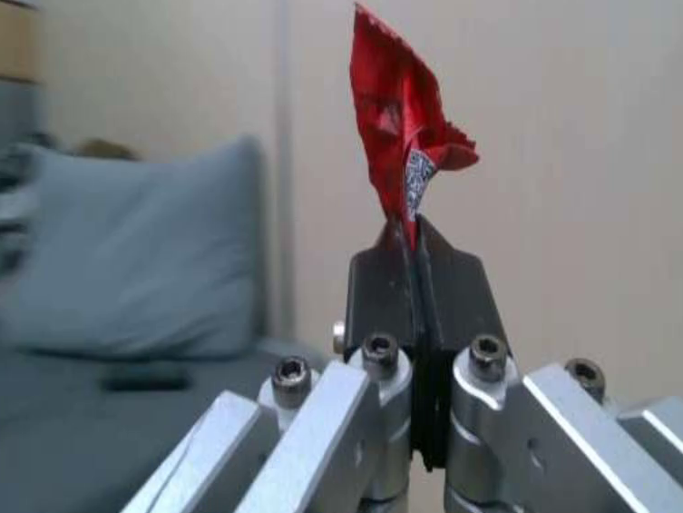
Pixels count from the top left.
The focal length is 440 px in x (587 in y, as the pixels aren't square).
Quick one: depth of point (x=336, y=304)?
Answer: 107.5 centimeters, roughly.
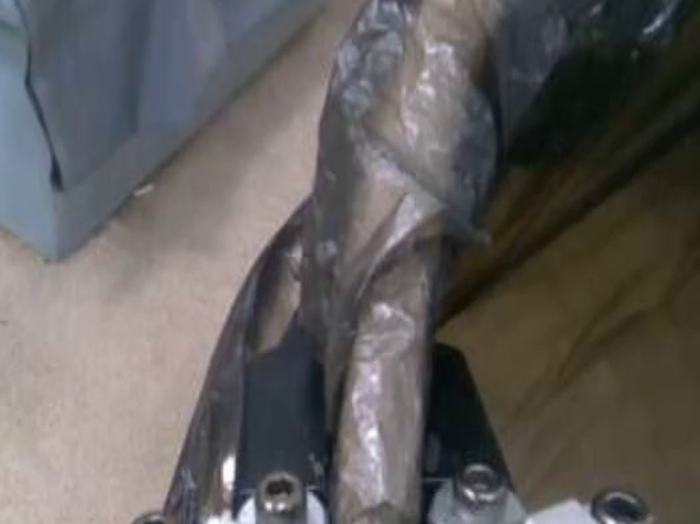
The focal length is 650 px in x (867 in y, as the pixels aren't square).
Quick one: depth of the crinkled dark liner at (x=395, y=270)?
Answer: 11.1 centimeters, roughly.
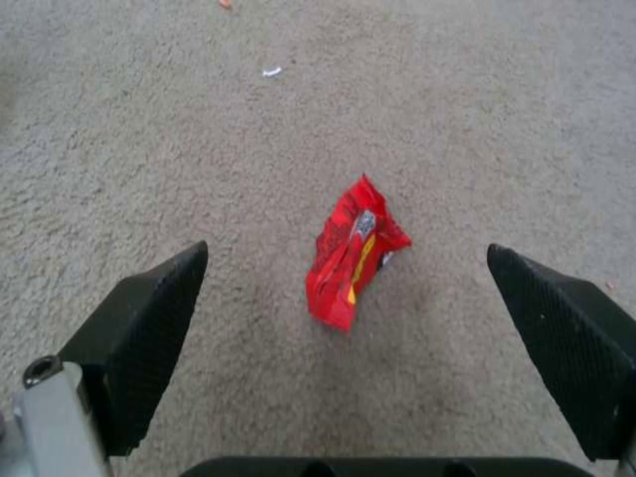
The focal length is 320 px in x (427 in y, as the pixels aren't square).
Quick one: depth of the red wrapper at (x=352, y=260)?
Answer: 14.1 centimeters, roughly.
